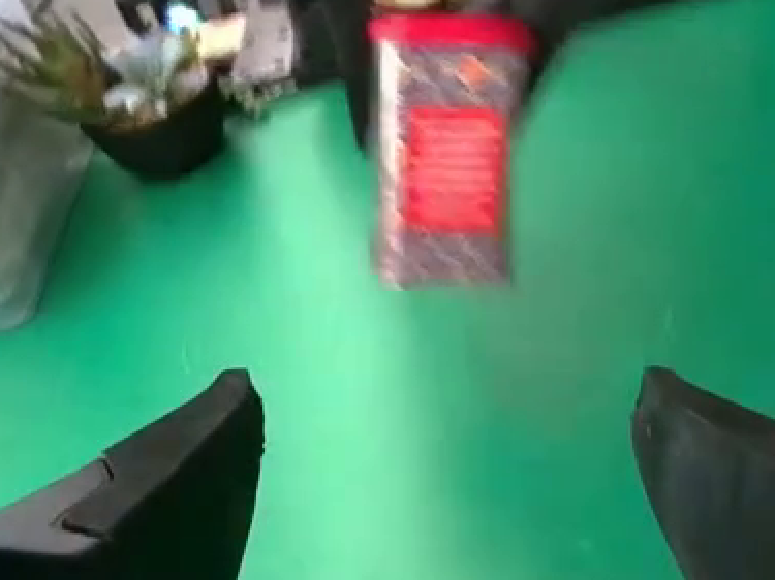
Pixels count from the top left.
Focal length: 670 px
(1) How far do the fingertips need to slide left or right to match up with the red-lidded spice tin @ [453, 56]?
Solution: My estimate is 1.0 cm right.
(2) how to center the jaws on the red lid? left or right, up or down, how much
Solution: Needs 0.1 cm left and 6.0 cm up to point at the red lid.
